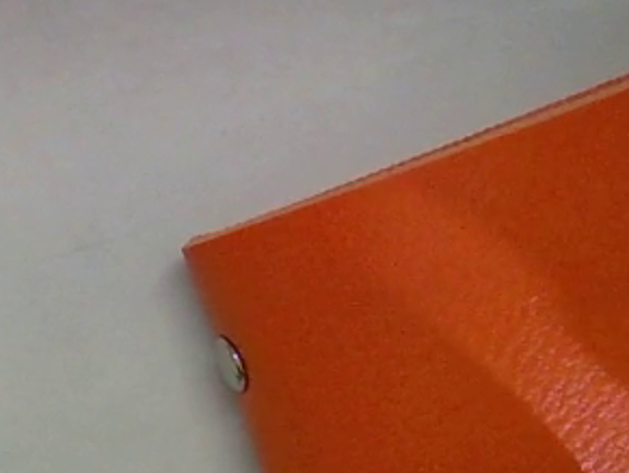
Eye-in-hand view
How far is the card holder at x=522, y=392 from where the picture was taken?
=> 94 millimetres
